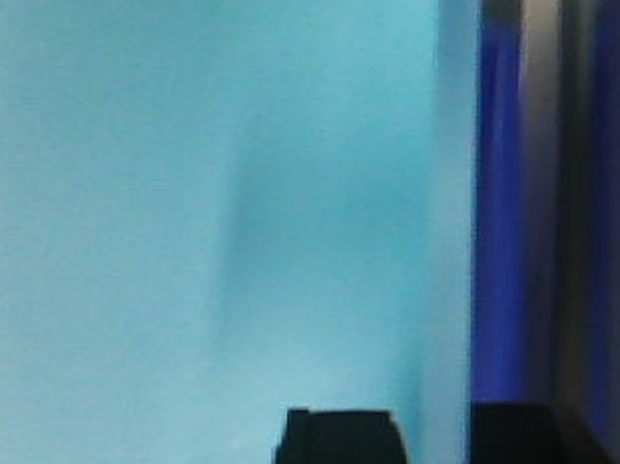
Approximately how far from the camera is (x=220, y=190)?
207 millimetres

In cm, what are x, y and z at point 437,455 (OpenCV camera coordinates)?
(1.2, 2.1, 9.2)

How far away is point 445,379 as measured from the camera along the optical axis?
100 mm

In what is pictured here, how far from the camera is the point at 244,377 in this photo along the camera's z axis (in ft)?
0.671

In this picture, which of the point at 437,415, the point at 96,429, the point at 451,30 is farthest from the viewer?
the point at 96,429

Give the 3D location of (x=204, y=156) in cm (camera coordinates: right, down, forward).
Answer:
(-2.2, -1.6, 20.7)

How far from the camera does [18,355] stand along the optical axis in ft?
0.681

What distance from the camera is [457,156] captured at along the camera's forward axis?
0.113 m

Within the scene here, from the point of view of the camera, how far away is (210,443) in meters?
0.204

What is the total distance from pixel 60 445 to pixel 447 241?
0.120 m

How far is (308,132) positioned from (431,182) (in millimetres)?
96

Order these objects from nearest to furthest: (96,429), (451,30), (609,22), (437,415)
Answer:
(437,415), (451,30), (96,429), (609,22)

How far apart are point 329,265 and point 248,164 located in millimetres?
27

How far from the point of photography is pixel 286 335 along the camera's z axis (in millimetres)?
206

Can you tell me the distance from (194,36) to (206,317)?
0.059m

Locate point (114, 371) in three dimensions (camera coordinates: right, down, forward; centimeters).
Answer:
(-3.9, 2.8, 20.6)

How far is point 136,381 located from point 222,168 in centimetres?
4.6

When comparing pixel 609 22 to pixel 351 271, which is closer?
pixel 351 271

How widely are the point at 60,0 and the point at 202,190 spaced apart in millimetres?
53

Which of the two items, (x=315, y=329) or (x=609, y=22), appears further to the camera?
(x=609, y=22)

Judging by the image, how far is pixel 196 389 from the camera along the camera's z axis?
0.204 metres

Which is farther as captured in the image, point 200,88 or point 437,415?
point 200,88

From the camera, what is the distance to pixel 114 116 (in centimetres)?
21.0
